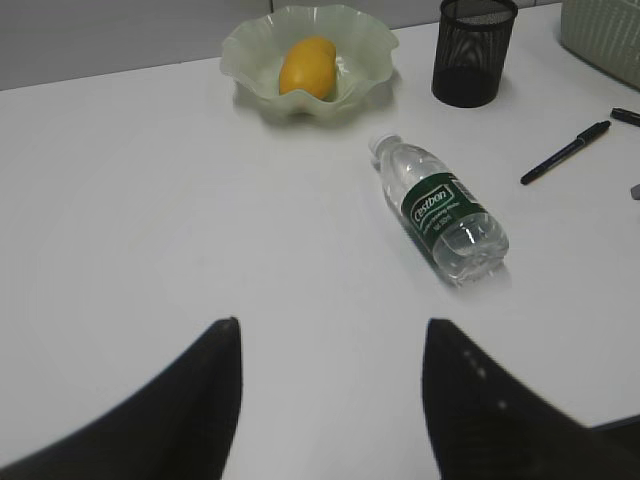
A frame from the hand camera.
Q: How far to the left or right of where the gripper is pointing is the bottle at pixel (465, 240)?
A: 11.2 cm right.
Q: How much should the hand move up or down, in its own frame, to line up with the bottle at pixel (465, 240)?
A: 8.1 cm down.
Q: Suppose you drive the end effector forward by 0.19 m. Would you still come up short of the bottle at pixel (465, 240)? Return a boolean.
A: True
